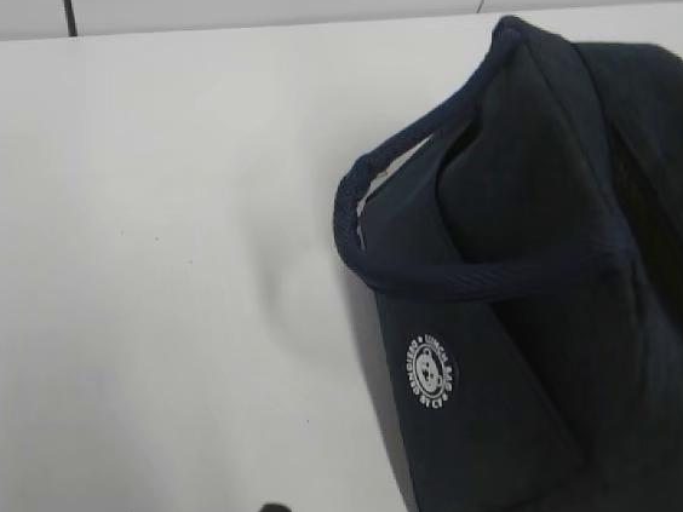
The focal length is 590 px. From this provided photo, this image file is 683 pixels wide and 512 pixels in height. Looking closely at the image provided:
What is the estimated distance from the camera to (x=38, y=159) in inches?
14.63

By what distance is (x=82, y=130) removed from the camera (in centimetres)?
38.5

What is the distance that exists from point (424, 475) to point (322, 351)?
87 mm

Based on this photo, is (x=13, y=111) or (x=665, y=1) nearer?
(x=13, y=111)

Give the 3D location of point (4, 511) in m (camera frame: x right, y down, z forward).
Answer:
(-0.157, 0.119, 0.287)

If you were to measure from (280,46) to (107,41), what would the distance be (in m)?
0.123

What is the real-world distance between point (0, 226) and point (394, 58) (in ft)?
0.958

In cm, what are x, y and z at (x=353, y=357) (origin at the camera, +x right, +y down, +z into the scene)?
(0.7, 5.7, 33.8)

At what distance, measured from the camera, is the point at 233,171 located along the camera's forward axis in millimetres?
387

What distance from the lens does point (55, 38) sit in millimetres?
435

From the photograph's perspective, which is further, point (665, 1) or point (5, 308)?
point (665, 1)

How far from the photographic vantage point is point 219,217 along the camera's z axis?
0.370 m

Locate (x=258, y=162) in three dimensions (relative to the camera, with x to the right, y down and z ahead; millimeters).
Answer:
(-55, -62, 393)

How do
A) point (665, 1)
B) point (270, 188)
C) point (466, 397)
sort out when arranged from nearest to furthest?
point (466, 397) < point (270, 188) < point (665, 1)

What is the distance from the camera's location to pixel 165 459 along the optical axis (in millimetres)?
304

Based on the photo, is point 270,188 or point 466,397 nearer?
point 466,397

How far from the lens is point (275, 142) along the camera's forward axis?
1.323 ft

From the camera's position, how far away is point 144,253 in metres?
0.352

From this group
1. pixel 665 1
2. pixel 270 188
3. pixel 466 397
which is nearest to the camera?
pixel 466 397

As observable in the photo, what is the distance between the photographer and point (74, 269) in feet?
1.122

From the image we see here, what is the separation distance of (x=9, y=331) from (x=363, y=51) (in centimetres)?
30.6

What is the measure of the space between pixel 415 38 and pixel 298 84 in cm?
10.9

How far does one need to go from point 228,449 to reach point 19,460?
9.8 cm
